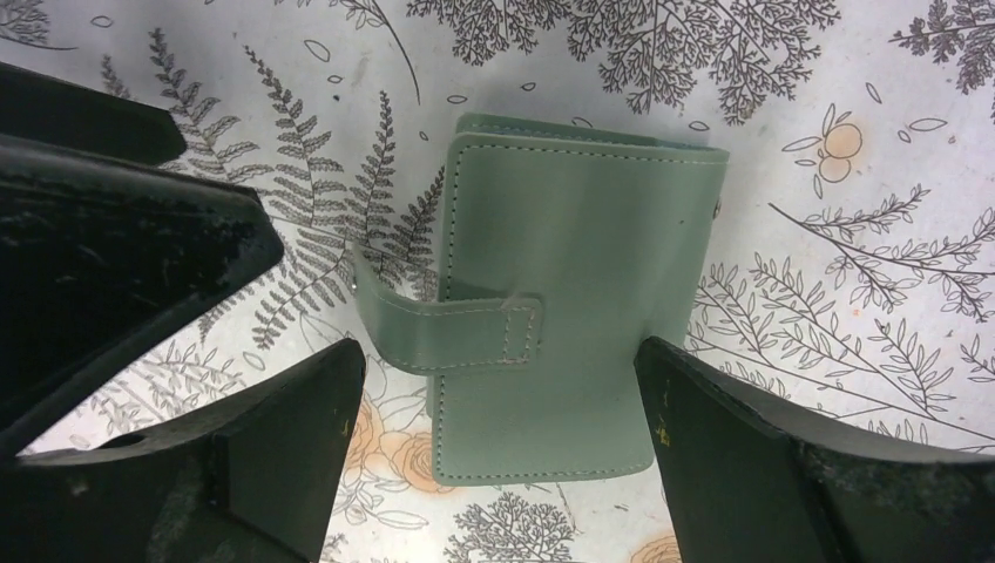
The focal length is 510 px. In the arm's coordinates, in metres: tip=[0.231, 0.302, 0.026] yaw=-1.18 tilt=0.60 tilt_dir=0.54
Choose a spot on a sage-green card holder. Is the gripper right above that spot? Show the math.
Sage-green card holder: pixel (579, 208)
Spot straight below the gripper: (499, 349)
Error right in the picture ~ 0.022 m
Error up in the picture ~ 0.042 m
Picture right, in the arm's axes = (cos(yaw), sin(yaw)) = (cos(-1.18), sin(-1.18)) = (0.381, -0.925)
Picture up, in the arm's axes = (-sin(yaw), cos(yaw)) = (0.925, 0.381)
Move = error right * picture right + error up * picture up = 0.022 * (0.381, -0.925) + 0.042 * (0.925, 0.381) = (0.047, -0.004) m
New position = tip + move = (0.231, 0.302) + (0.047, -0.004) = (0.278, 0.298) m
Distance to move = sqrt(0.047**2 + (-0.004)**2) = 0.047 m
Lined up (within 0.02 m)? 0.047 >= 0.02, so no
